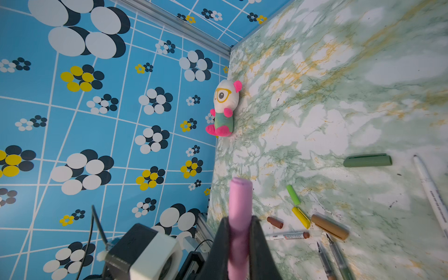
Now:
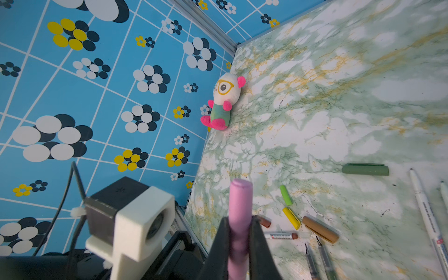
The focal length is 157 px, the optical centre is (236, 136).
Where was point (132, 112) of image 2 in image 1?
[144, 135]
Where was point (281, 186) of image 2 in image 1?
[288, 186]
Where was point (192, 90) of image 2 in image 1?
[195, 102]
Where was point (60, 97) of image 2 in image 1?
[82, 135]
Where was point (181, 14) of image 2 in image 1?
[172, 33]
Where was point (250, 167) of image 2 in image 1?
[258, 170]
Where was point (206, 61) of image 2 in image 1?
[204, 71]
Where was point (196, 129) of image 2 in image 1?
[205, 139]
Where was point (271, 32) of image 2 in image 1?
[260, 29]
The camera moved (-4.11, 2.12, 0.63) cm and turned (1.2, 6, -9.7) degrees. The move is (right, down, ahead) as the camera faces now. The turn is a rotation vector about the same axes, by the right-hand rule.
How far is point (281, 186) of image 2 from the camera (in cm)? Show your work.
Match in image 1: (288, 186)
Lens distortion: small
Corrected for the turn = (288, 186) rotated by (-1.2, -6, 9.7) degrees = (262, 195)
Disparity in x = 262 - 281 = -19 px
Pixels from centre = 262 - 236 = 26 px
Depth = (focal length * move right - pixels from centre * move ahead) / disparity = (157 * (-4.11) - 26 * 0.63) / (-19) = (-645.27 - 16.38) / (-19) = -661.65 / (-19) = 34.8 cm
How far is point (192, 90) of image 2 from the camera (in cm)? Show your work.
Match in image 1: (195, 102)
Lens distortion: small
Corrected for the turn = (195, 102) rotated by (-1.2, -6, 9.7) degrees = (184, 96)
Disparity in x = 184 - 192 = -8 px, too small to triangulate
Depth by eye ≈ 66.6 cm
